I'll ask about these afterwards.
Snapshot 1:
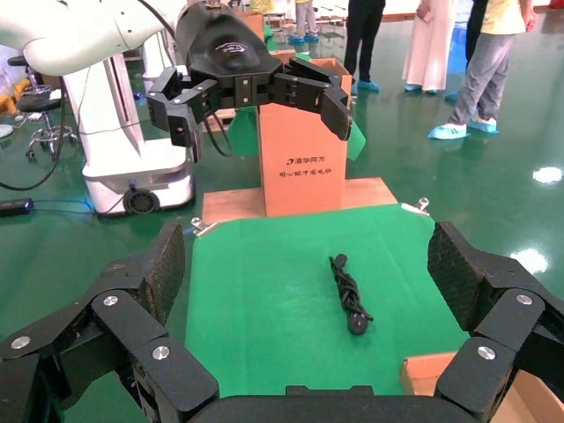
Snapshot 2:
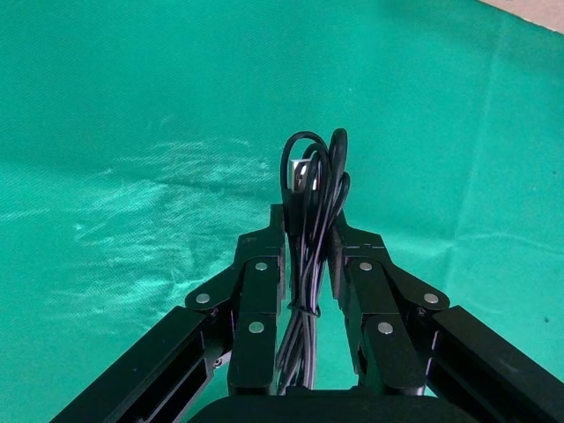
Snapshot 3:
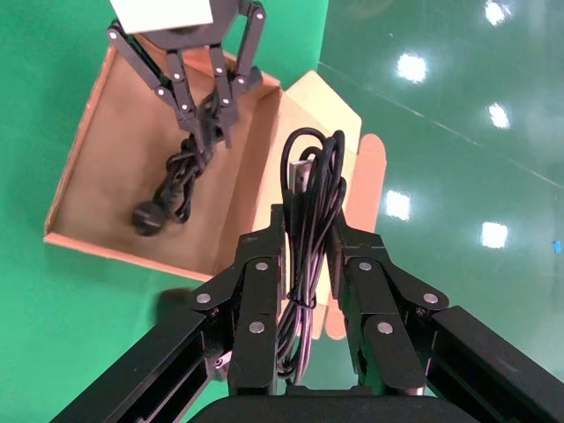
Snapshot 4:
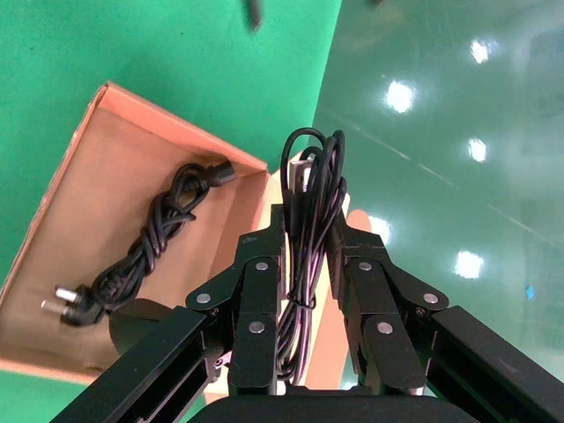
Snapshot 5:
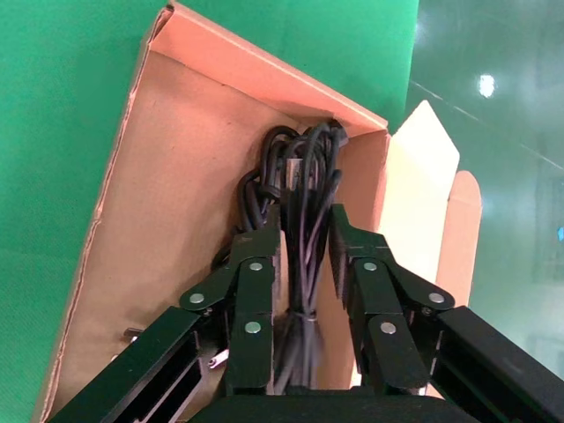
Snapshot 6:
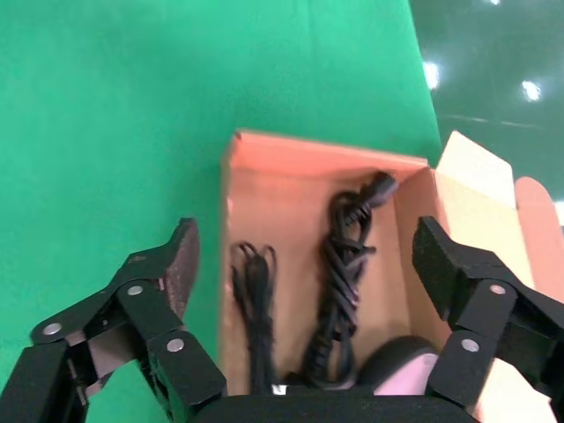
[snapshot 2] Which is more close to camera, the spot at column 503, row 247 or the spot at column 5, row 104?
The spot at column 5, row 104, by the look of it.
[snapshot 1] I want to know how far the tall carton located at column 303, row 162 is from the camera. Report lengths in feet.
It's 5.9 ft away.
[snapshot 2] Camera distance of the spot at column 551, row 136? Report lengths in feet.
I'd say 0.9 ft.
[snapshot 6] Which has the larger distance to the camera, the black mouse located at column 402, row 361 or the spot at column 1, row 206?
The black mouse located at column 402, row 361, by depth.
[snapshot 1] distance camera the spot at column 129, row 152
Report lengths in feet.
6.5 ft.
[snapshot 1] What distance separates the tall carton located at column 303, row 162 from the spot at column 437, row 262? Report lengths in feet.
Straight line: 5.5 ft.
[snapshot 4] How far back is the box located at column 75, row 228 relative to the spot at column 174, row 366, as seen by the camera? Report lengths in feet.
About 0.8 ft further away.
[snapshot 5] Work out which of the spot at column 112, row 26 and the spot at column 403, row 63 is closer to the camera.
I'd say the spot at column 112, row 26.
